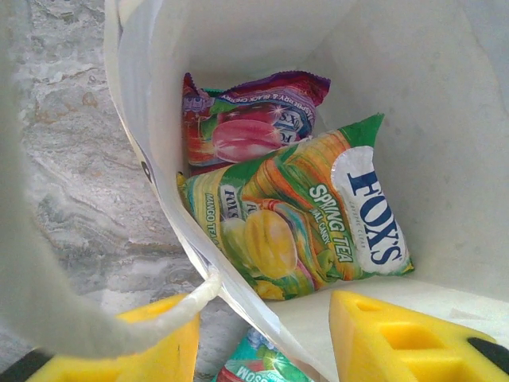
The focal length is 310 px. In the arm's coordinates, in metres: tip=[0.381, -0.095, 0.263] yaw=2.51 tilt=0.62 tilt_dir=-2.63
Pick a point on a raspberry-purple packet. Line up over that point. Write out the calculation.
Raspberry-purple packet: pixel (254, 119)
Where the gripper would land: (197, 251)
Offset right in the image ≈ 0.028 m
Offset up in the image ≈ 0.100 m
Image right, in the arm's axes = (cos(yaw), sin(yaw)) = (cos(2.51), sin(2.51)) = (-0.807, 0.590)
Image up, in the arm's axes = (-sin(yaw), cos(yaw)) = (-0.590, -0.807)
Move = offset right * image right + offset up * image up = 0.028 * (-0.807, 0.590) + 0.100 * (-0.590, -0.807) = (-0.082, -0.064) m
Target = tip + move = (0.381, -0.095) + (-0.082, -0.064) = (0.299, -0.159) m
Distance to move = sqrt((-0.082)^2 + (-0.064)^2) = 0.104 m
Lined up already (within 0.02 m)? 0.104 >= 0.02, so no
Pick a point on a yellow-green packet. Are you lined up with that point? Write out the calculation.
Yellow-green packet: pixel (302, 223)
Where the gripper would land: (197, 251)
Offset right in the image ≈ 0.054 m
Offset up in the image ≈ 0.027 m
Image right, in the arm's axes = (cos(yaw), sin(yaw)) = (cos(2.51), sin(2.51)) = (-0.807, 0.590)
Image up, in the arm's axes = (-sin(yaw), cos(yaw)) = (-0.590, -0.807)
Move = offset right * image right + offset up * image up = 0.054 * (-0.807, 0.590) + 0.027 * (-0.590, -0.807) = (-0.060, 0.010) m
Target = tip + move = (0.381, -0.095) + (-0.060, 0.010) = (0.321, -0.085) m
Distance to move = sqrt((-0.060)^2 + 0.010^2) = 0.061 m
Lined up (within 0.02 m)? 0.061 >= 0.02, so no
